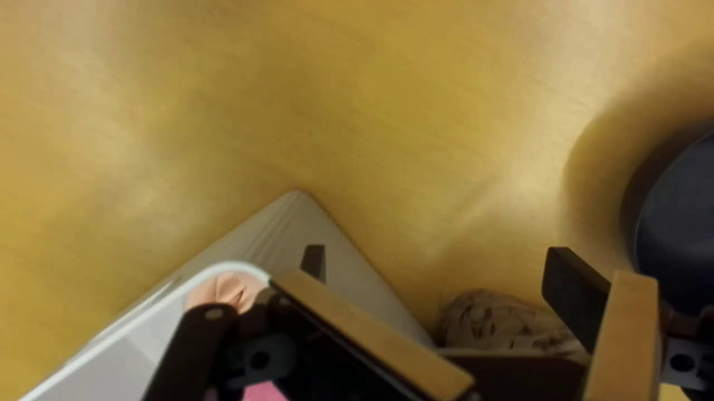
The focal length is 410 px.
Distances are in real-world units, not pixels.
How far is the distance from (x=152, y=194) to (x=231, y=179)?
0.079m

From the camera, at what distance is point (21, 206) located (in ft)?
1.300

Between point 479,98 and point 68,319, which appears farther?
point 68,319

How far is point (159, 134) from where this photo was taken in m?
0.358

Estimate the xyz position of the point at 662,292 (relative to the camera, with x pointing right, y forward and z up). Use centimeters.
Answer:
(24.1, 32.6, -7.1)

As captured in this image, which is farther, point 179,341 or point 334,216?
point 334,216

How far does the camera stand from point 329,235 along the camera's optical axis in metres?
0.339

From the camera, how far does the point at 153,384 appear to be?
80mm

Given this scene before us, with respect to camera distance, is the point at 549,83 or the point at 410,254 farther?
the point at 410,254

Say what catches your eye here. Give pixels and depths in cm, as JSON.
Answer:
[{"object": "basket", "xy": [348, 276], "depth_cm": 31.9}]

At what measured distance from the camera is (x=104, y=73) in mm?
341

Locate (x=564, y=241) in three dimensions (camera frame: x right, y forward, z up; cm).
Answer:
(18.3, 36.5, -3.4)

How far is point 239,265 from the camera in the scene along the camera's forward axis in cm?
21.7

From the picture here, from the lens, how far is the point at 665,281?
1.100 ft

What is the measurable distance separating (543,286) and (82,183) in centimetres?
39.9

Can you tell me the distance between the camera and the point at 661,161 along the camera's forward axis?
29.4cm

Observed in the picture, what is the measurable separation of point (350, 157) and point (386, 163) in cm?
3.2

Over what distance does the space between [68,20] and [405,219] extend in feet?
1.050
